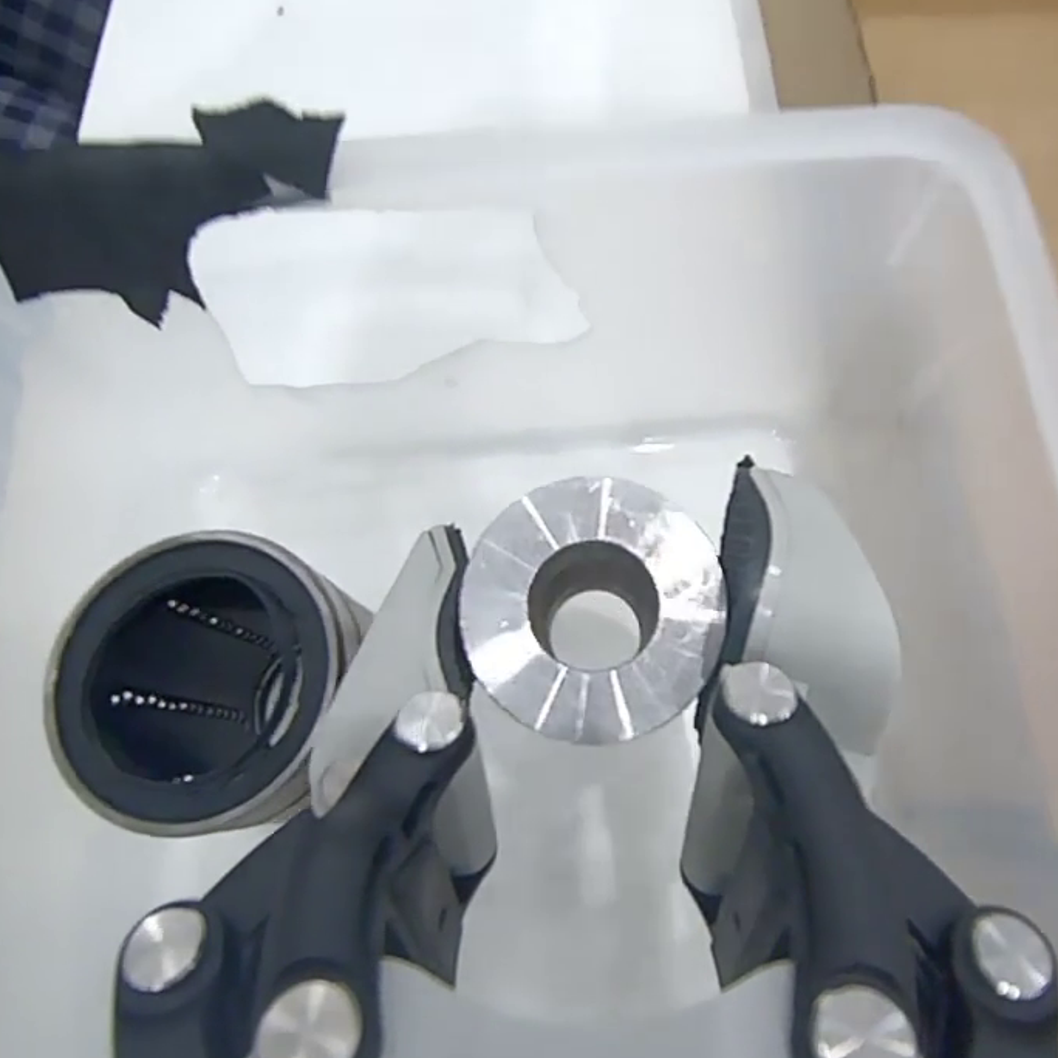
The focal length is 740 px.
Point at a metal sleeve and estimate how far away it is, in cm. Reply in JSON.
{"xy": [183, 687], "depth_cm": 13.7}
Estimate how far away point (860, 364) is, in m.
0.171
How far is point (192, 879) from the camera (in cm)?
17.7
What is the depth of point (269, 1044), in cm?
5.6
